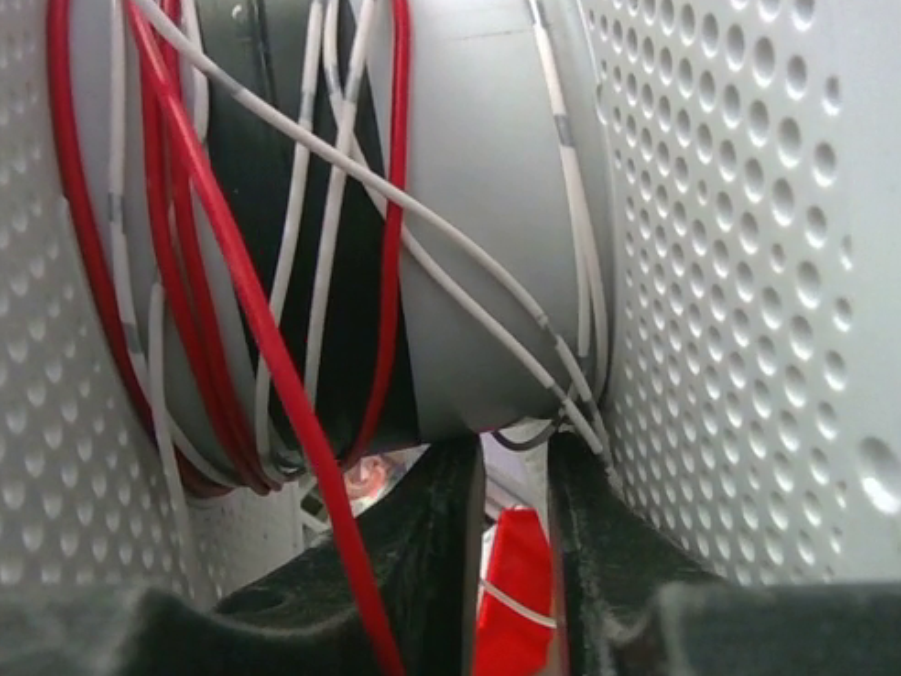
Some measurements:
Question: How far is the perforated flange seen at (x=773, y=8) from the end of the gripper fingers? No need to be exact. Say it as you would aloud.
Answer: Ten centimetres

